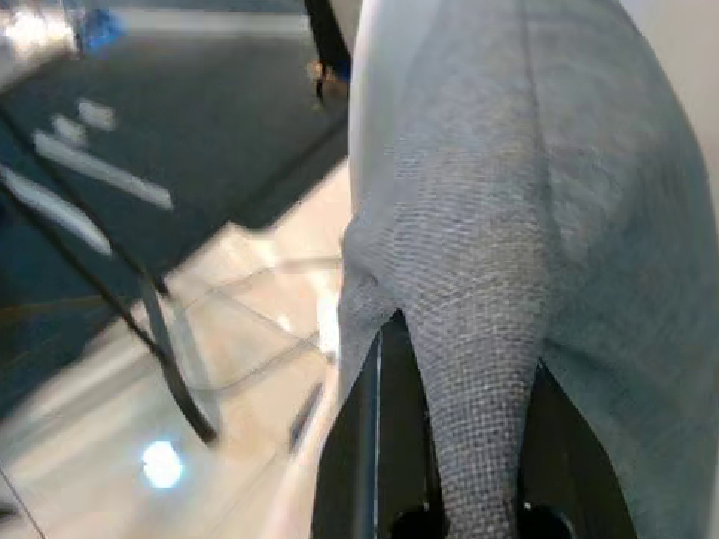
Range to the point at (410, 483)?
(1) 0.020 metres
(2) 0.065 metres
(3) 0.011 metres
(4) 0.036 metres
(2) 0.065 metres
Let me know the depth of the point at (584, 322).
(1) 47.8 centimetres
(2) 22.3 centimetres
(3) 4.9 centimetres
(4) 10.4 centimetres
(4) 10.4 centimetres
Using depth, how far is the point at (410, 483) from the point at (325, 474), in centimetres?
1.0 centimetres.
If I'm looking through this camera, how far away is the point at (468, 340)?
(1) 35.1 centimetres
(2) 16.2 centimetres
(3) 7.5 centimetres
(3) 7.5 centimetres
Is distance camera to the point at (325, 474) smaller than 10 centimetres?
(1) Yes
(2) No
(1) Yes
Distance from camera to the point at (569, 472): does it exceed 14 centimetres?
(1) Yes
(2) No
(2) No
